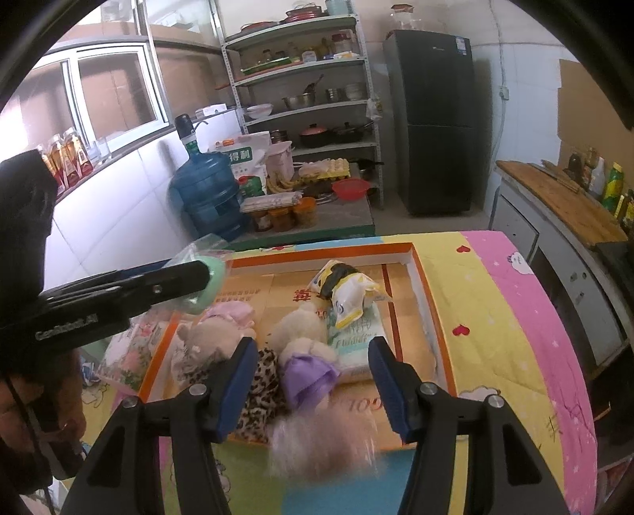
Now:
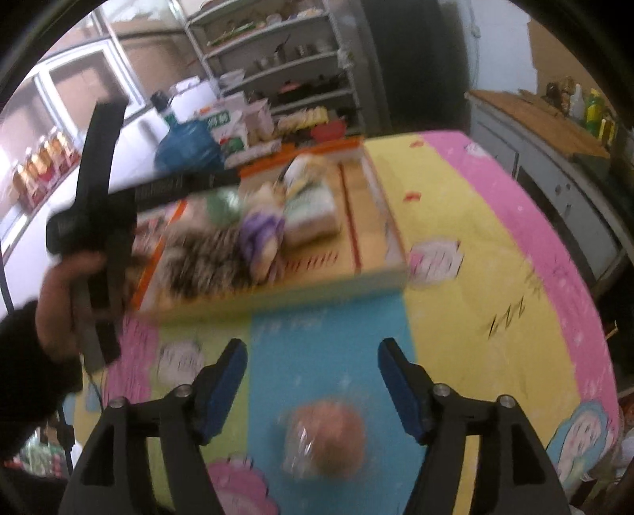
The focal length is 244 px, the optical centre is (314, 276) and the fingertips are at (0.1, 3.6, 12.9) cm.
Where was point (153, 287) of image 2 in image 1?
[163, 377]
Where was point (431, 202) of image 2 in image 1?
[478, 337]
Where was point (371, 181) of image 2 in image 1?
[422, 303]
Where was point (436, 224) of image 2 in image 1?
[481, 366]
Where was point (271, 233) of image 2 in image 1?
[326, 389]
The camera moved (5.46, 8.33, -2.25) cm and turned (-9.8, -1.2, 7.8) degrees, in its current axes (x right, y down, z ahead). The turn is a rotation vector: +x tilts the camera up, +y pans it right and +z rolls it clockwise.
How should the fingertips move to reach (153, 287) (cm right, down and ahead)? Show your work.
In image 1: (163, 377)
Lens distortion: too large to triangulate
Depth ≈ 26.6 cm
Right of the camera ≈ -20.8 cm
Down from the camera ≈ 1.4 cm
From the fingertips = (right, down, depth) − fingertips = (-20.8, 1.4, 26.6) − (0.1, 3.6, 12.9) = (-20.9, -2.2, 13.7) cm
Between the fingers? no
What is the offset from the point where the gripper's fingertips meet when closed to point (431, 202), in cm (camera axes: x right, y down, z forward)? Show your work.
In image 1: (478, 337)
Lens distortion: too large to triangulate
Depth ≈ 22.8 cm
Right of the camera ≈ 12.4 cm
Down from the camera ≈ -7.9 cm
From the fingertips = (right, down, depth) − fingertips = (12.4, -7.9, 22.8) − (0.1, 3.6, 12.9) = (12.3, -11.5, 9.9) cm
Between the fingers? no
